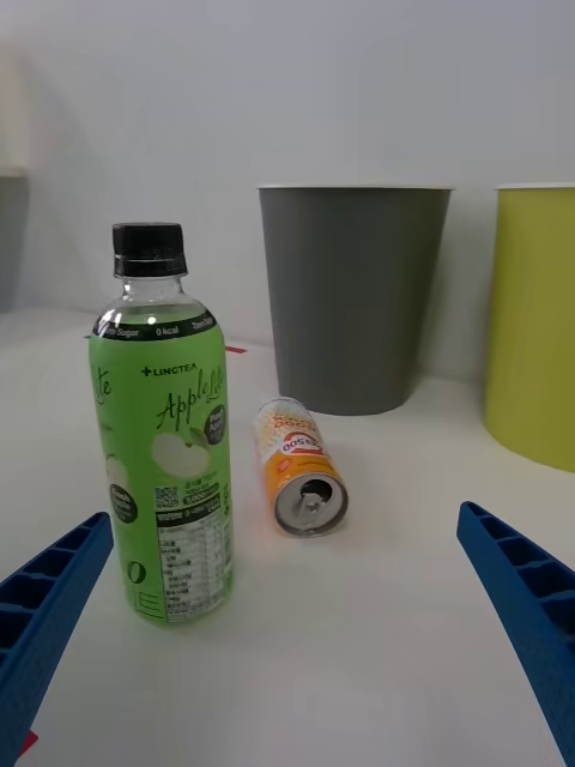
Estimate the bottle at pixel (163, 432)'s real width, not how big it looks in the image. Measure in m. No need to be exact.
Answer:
About 0.06 m.
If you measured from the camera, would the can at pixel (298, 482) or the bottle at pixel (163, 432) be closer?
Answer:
The bottle.
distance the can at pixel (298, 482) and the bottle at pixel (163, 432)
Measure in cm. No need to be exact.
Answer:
roughly 12 cm
